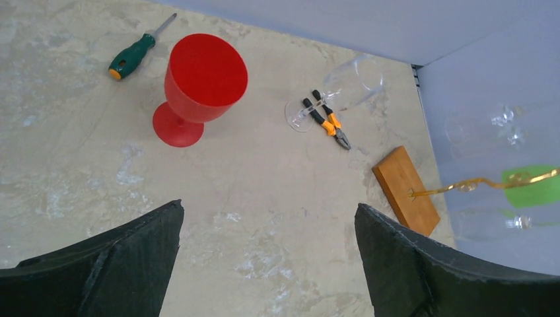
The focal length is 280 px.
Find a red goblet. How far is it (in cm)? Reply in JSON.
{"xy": [207, 77], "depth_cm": 28.8}
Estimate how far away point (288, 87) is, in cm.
56.1
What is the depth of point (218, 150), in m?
0.453
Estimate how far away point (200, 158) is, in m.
0.436
